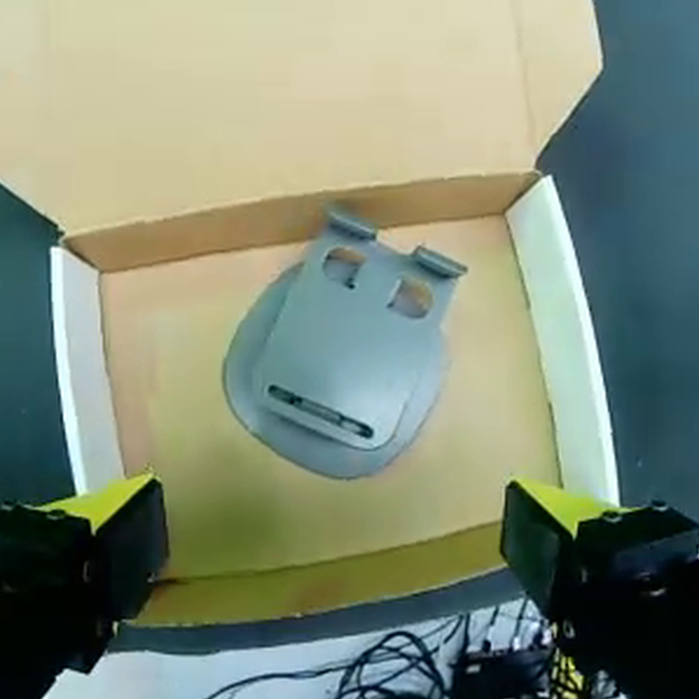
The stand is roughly 3.2 in across.
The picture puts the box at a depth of 7.3 in.
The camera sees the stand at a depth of 7.0 in.
